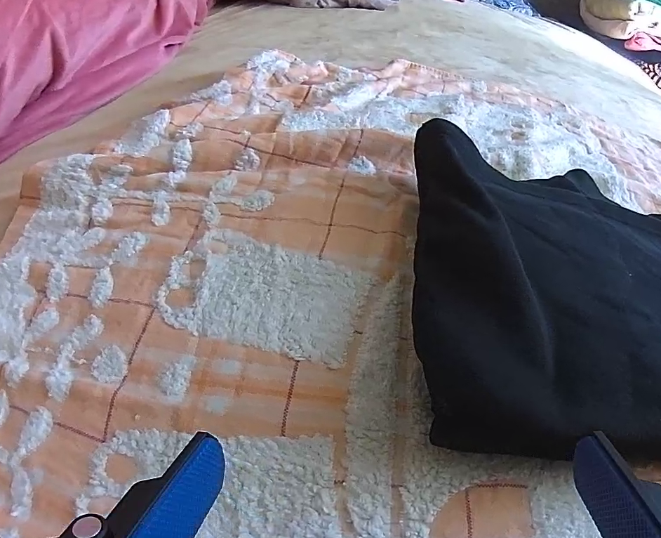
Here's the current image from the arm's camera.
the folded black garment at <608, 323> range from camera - 19.1 cm
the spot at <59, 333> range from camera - 20.1 cm
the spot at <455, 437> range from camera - 15.3 cm
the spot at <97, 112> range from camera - 42.7 cm
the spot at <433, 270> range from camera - 20.9 cm
